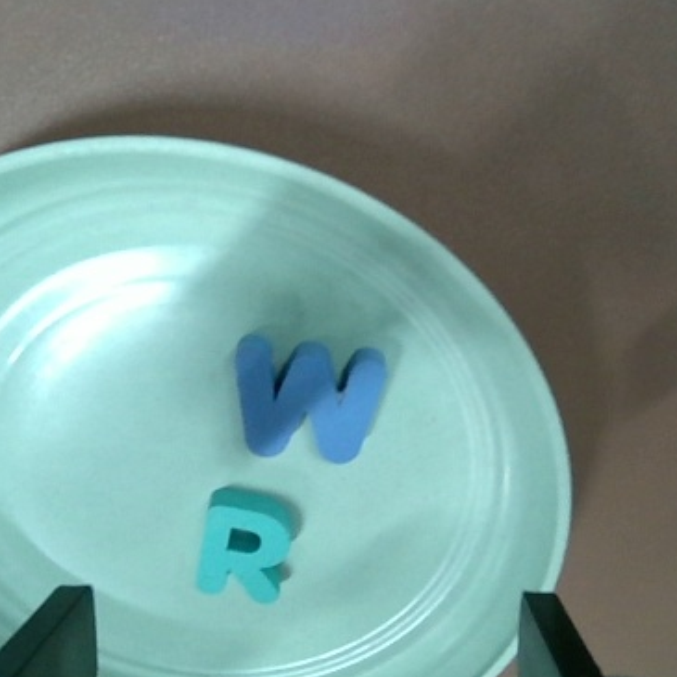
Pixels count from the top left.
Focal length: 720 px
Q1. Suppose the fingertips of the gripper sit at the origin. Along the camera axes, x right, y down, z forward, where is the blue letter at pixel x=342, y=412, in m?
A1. (0.007, -0.048, 0.024)

